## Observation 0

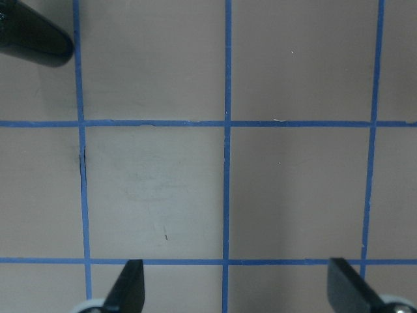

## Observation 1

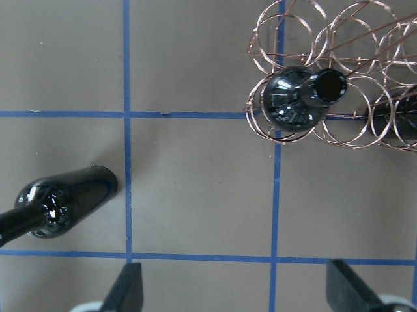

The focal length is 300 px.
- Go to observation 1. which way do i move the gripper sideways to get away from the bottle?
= right
